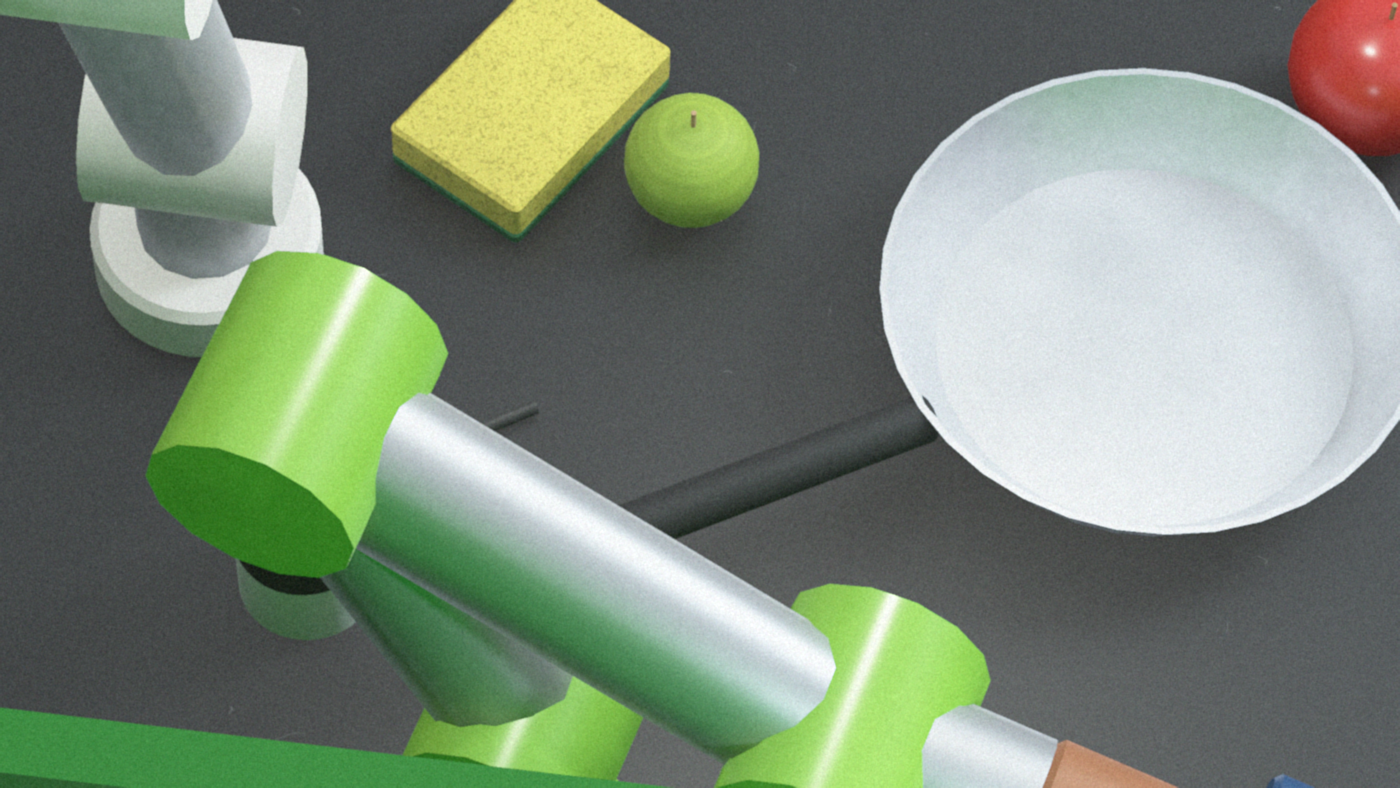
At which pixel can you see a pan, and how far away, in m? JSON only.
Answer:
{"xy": [1122, 313], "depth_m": 2.101}

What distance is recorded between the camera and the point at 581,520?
5.507 ft

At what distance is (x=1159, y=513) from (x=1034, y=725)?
117 mm

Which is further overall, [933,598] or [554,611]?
[933,598]

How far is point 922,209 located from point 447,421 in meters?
0.467

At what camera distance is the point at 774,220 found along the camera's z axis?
2.127 m

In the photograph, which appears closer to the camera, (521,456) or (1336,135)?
(521,456)

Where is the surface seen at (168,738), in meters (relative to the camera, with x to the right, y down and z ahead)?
(-0.150, 0.097, 1.331)

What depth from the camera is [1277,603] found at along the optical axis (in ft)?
6.668

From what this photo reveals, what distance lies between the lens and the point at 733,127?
2.091m

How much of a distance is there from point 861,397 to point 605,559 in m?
0.420

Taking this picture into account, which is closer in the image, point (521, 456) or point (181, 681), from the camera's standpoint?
point (521, 456)

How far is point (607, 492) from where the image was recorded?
205.2cm

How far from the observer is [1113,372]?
6.842ft

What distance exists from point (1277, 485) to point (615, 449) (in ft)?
0.951

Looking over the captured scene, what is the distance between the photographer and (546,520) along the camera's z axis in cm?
167.2

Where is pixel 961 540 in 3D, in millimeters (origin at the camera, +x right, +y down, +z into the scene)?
(114, 64, 2044)

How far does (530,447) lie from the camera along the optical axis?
206.3cm
